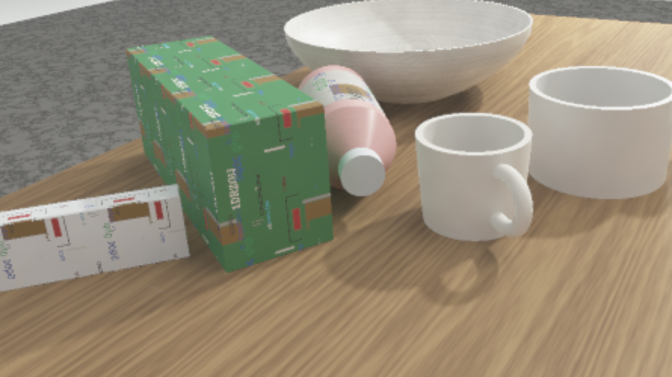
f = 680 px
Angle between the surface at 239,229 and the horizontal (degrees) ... 90
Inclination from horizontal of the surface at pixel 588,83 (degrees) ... 90
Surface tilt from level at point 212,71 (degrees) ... 0
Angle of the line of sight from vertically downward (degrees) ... 64
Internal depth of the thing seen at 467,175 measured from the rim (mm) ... 59
